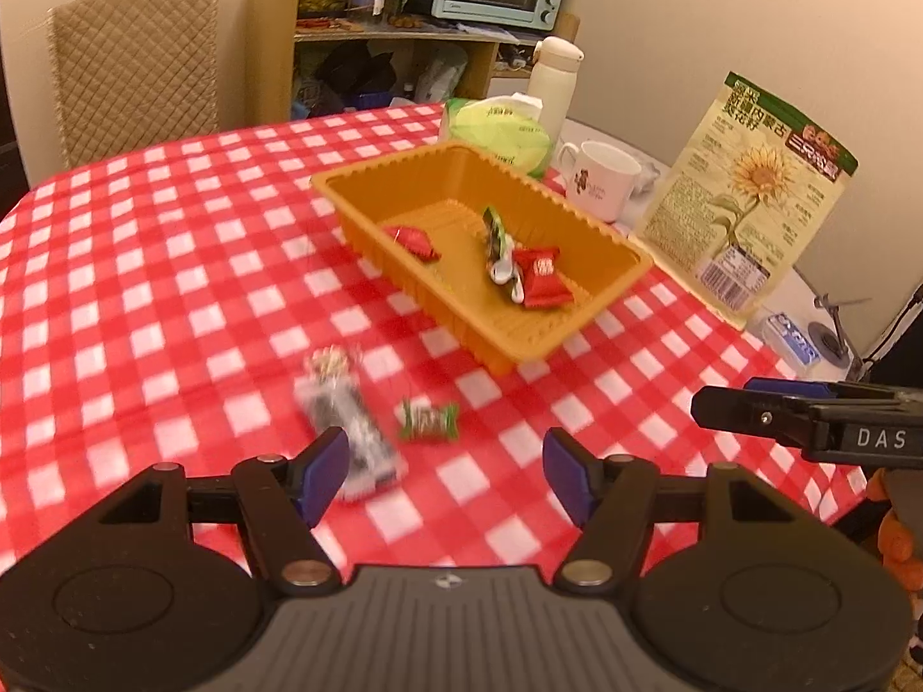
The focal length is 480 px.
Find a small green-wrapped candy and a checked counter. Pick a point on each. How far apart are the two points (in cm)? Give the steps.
Small green-wrapped candy: at (428, 420), depth ≈ 32.8 cm
Checked counter: at (139, 312), depth ≈ 35.4 cm
Difference across the image ≈ 26.6 cm
Depth difference = 35.4 − 32.8 = 2.6 cm
Straight-line distance = √(difference across the image² + depth difference²) = √(26.6² + 2.6²) = 26.7 cm
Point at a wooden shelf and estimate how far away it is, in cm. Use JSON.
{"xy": [395, 36], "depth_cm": 102.6}
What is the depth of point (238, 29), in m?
1.091
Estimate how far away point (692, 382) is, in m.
0.421
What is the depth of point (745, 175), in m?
0.463
